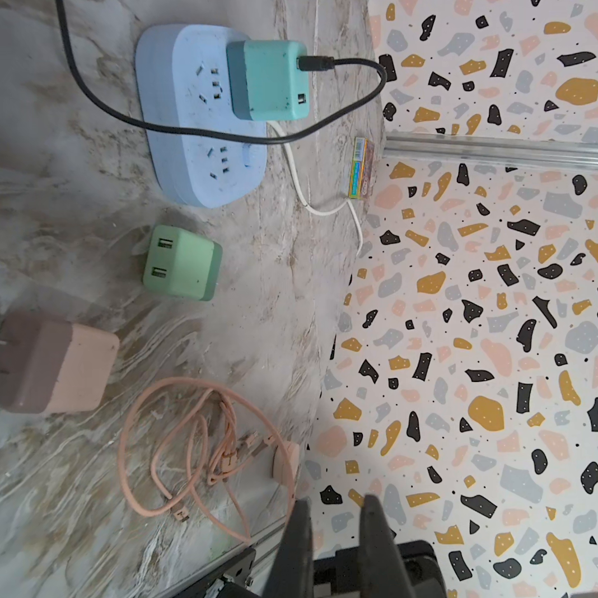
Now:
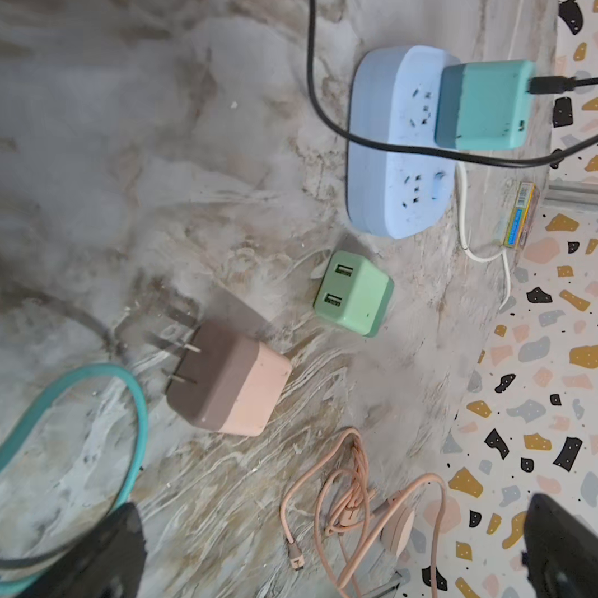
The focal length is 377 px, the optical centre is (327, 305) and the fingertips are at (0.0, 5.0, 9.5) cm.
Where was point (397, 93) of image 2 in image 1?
[178, 73]
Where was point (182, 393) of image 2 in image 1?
out of view
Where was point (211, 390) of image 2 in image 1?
[24, 377]
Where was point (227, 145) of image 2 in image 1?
out of view
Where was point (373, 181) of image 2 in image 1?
[173, 157]
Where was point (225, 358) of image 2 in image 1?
[32, 344]
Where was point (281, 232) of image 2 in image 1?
[84, 216]
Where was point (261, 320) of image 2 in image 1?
[82, 303]
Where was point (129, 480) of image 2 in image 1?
out of view
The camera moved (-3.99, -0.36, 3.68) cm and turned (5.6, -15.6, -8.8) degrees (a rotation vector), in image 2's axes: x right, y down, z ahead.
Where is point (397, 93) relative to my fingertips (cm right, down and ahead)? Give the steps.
Same point in image 1: (178, 73)
Lens distortion: small
Without the rotation = (178, 73) rotated by (-5.6, 15.6, 8.8) degrees = (322, 121)
Disparity in x = 322 - 397 = -75 px
Pixels from centre = 322 - 327 = -5 px
Depth = (focal length * move right - pixels from centre * move ahead) / disparity = (377 * (-3.99) - (-5) * 3.68) / (-75) = (-1504.23 - (-18.4)) / (-75) = -1485.83 / (-75) = 19.8 cm
Right of the camera ~ 3.7 cm
Down from the camera ~ -10.5 cm
From the fingertips = (right, down, depth) - fingertips = (3.7, -10.5, 19.8) - (0.0, 5.0, 9.5) = (3.7, -15.5, 10.3) cm
Is that point where the fingertips would close? no
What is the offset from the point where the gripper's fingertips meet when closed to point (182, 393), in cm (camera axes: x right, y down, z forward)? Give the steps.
Same point in image 1: out of view, so can't triangulate
Depth by eye ~ 15.8 cm
Right of the camera ~ -6.1 cm
Down from the camera ~ 3.4 cm
From the fingertips = (right, down, depth) - fingertips = (-6.1, 3.4, 15.8) - (0.0, 5.0, 9.5) = (-6.1, -1.6, 6.3) cm
Is that point where the fingertips would close? no
